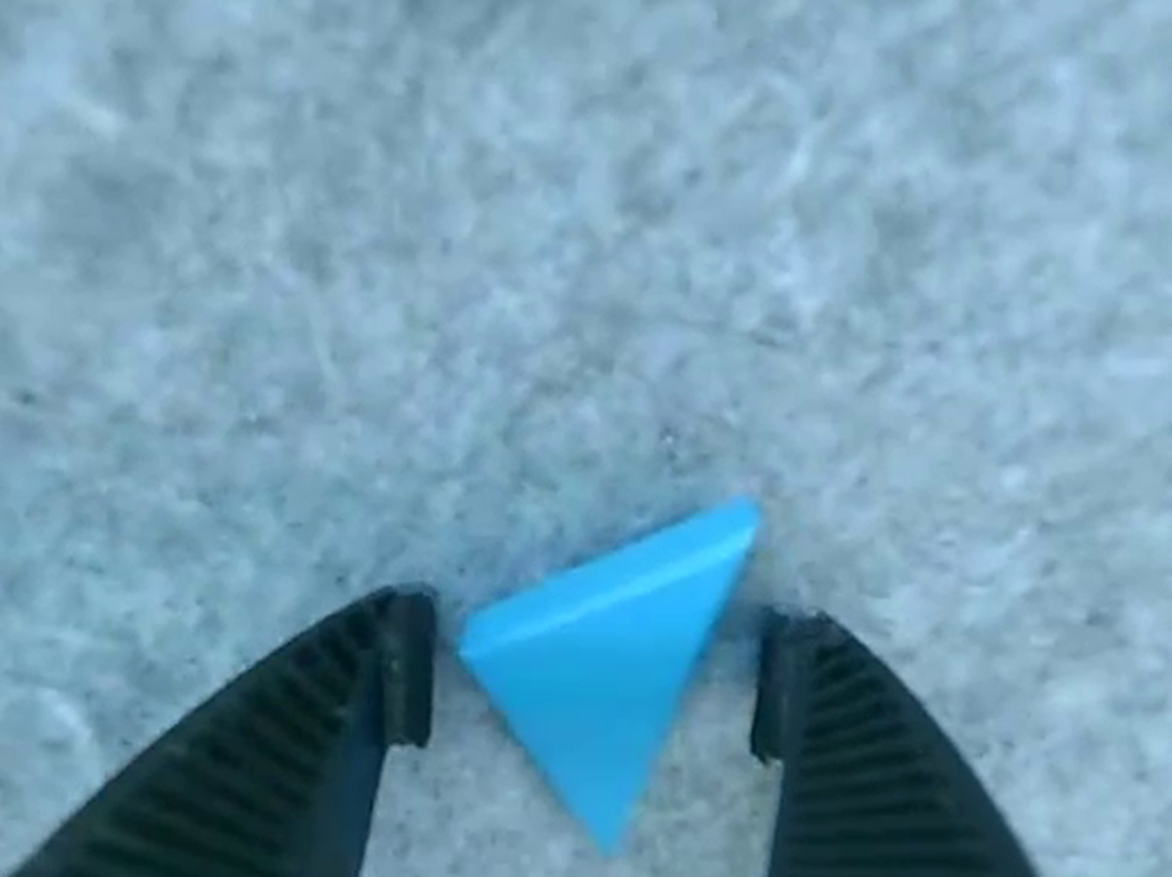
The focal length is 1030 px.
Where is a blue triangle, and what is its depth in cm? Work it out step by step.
Position in the image: (615, 654)
Edge pixels: (507, 599), (687, 679)
Size in the image = sqrt((687 - 507)^2 + (679 - 599)^2) = 197 px
Real size ≈ 2.1 cm
Depth = focal length * real size / size in the image = 1030 * 2.1 / 197 = 11.0 cm
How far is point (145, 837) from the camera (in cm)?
8.4
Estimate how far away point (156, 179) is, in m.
0.096
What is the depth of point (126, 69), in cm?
9.2
